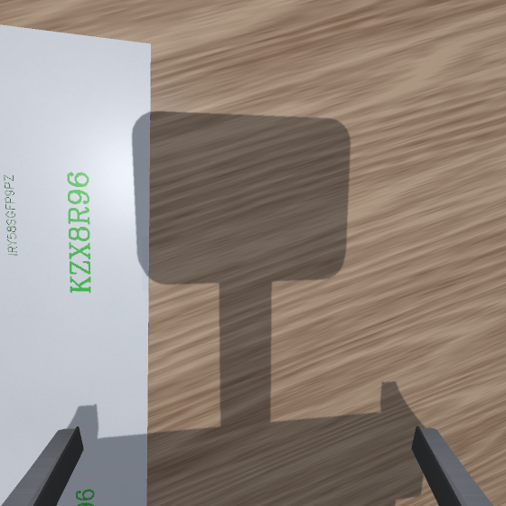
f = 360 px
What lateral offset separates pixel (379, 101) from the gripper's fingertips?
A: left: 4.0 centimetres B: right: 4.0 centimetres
B
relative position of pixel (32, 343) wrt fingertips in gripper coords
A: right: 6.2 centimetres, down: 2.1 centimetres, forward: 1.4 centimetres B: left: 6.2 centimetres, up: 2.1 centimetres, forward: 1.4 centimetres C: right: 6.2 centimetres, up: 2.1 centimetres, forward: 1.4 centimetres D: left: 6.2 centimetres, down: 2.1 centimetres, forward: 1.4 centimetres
B
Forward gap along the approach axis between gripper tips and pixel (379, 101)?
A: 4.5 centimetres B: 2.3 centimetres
A
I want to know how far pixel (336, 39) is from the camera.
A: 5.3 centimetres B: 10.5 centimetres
B
